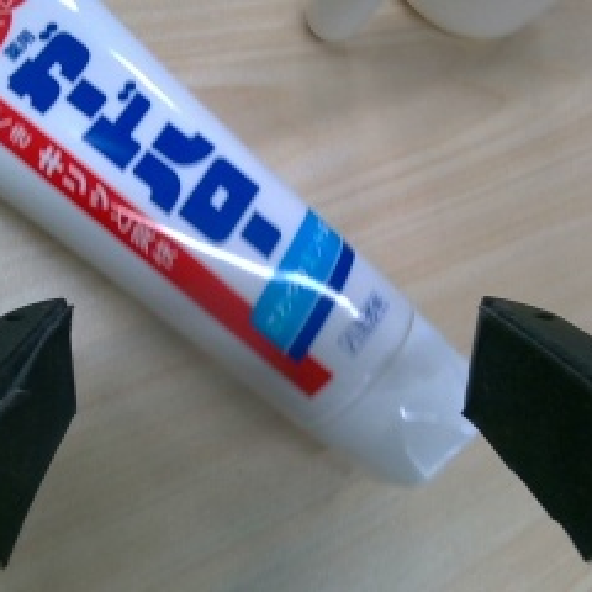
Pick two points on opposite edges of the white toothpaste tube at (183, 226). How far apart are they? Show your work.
Actual span ≈ 4.0 cm
Endpoints: (134, 294), (243, 147)
Span in pixels = √((243 - 134)² + (294 - 147)²) = 183 px
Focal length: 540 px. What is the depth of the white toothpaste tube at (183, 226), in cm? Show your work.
Depth = focal length · actual span / span in pixels = 540 · 4.0 / 183 = 11.8 cm
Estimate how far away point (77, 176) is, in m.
0.11
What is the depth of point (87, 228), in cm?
11.4
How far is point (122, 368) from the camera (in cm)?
13.4
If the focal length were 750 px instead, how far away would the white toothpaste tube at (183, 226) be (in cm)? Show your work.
Depth = focal length · actual span / span in pixels = 750 · 4.0 / 183 = 16.4 cm
